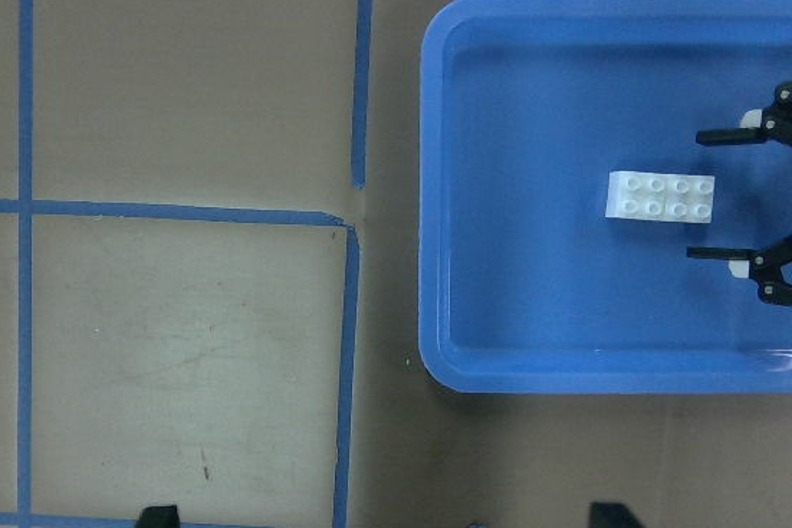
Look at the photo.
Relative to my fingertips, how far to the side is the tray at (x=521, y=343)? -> Right by 0.120 metres.
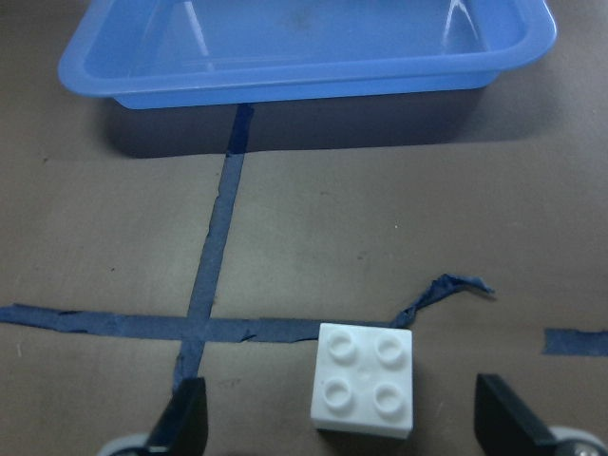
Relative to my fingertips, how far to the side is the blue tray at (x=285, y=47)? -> Left by 0.025 metres.
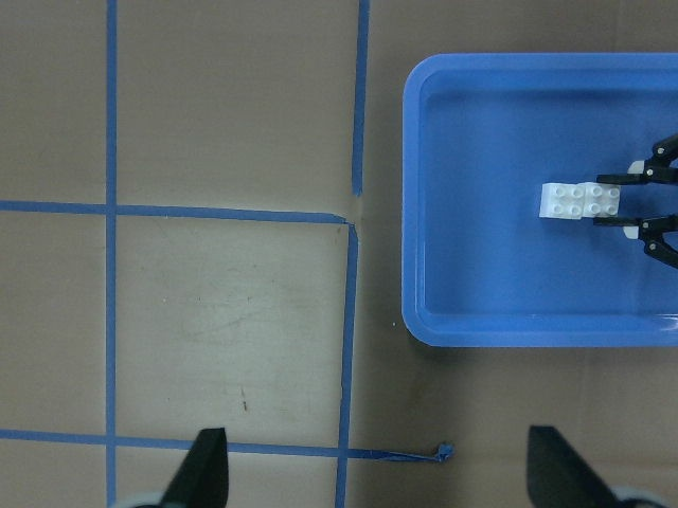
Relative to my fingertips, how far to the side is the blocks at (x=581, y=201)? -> Right by 0.206 metres.
